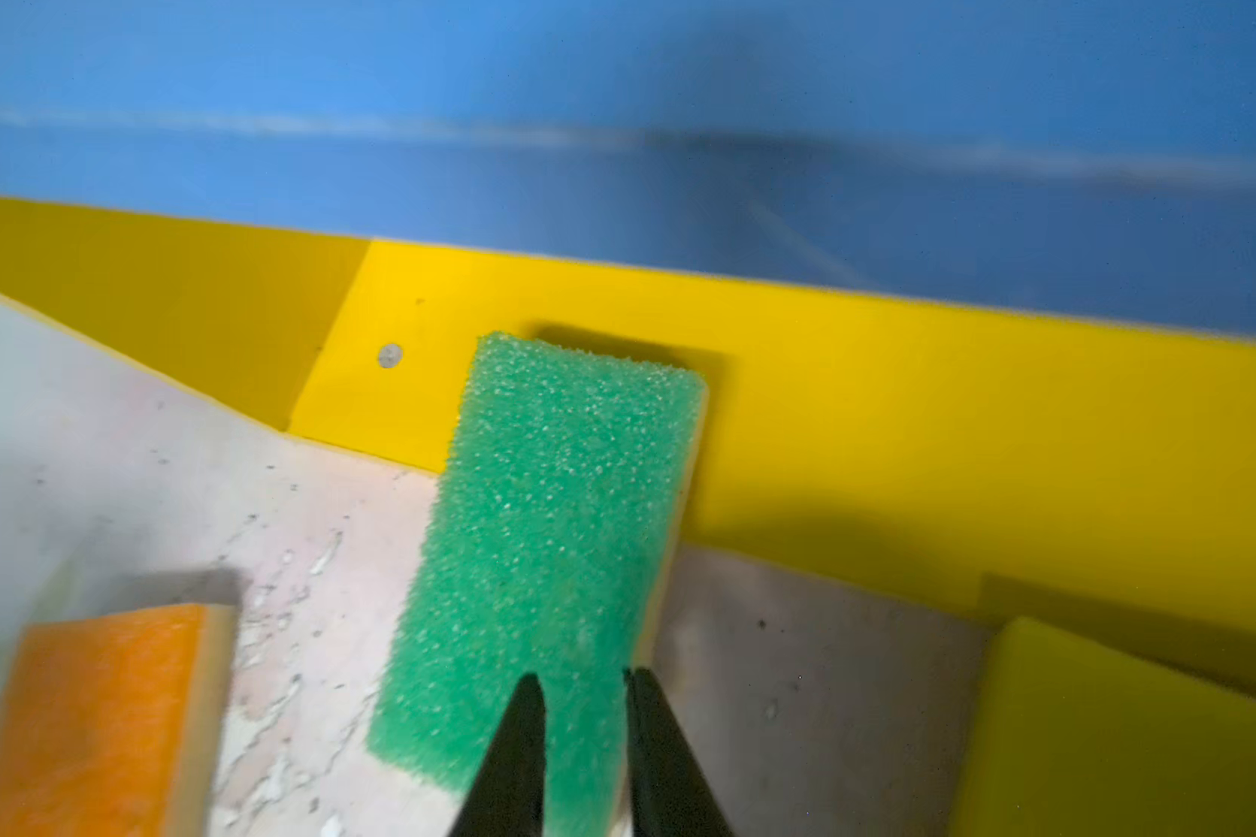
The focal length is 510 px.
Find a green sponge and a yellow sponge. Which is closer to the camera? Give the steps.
Green sponge: at (554, 515), depth ≈ 12.5 cm
Yellow sponge: at (1110, 744), depth ≈ 10.2 cm
Compare the depths: 10.2 < 12.5
Answer: yellow sponge
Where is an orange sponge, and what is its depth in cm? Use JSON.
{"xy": [113, 703], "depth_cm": 16.0}
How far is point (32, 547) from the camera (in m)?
0.21
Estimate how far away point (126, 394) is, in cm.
23.3
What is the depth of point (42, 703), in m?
0.16
